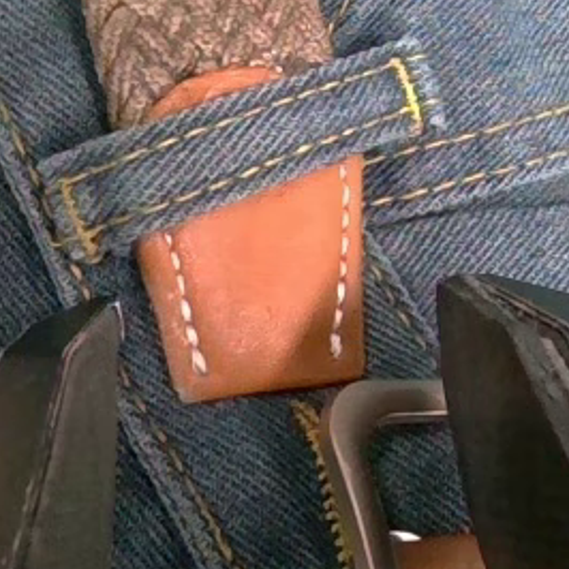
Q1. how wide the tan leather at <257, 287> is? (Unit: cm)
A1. Around 2.5 centimetres across.

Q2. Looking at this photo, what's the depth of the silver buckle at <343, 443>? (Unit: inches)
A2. Roughly 3.5 inches from the viewpoint.

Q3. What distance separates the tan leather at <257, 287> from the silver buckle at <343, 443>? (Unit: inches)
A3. Around 0.8 inches, point to point.

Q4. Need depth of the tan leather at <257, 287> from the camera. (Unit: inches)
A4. About 3.9 inches.

